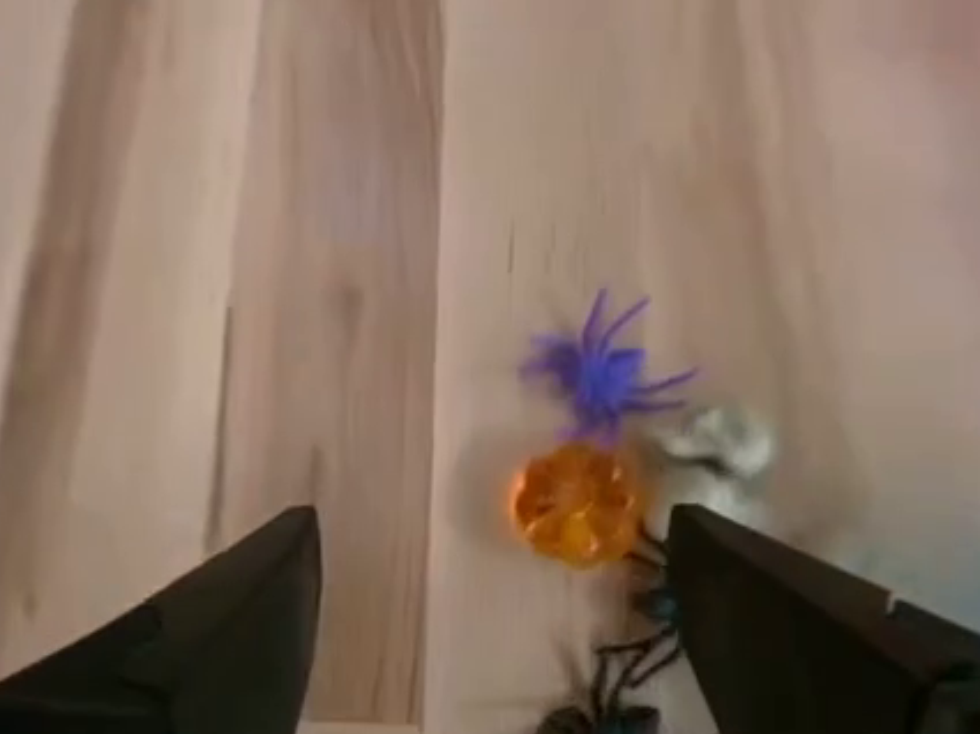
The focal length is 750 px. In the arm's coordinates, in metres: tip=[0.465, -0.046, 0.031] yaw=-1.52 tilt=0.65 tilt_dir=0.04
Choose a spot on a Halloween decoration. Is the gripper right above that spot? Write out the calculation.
Halloween decoration: pixel (616, 502)
Going straight down, the gripper lands at: (487, 559)
Offset right in the picture ≈ 0.026 m
Offset up in the picture ≈ 0.011 m
Picture right, in the arm's axes = (cos(yaw), sin(yaw)) = (cos(-1.52), sin(-1.52)) = (0.051, -0.999)
Picture up, in the arm's axes = (-sin(yaw), cos(yaw)) = (0.999, 0.051)
Move = offset right × picture right + offset up × picture up = 0.026 × (0.051, -0.999) + 0.011 × (0.999, 0.051) = (0.012, -0.025) m
Goal = tip + move = (0.465, -0.046) + (0.012, -0.025) = (0.477, -0.071) m
Distance to move = √(0.012² + (-0.025)²) = 0.028 m
Lined up (within 0.02 m)? 0.028 ≥ 0.02, so no
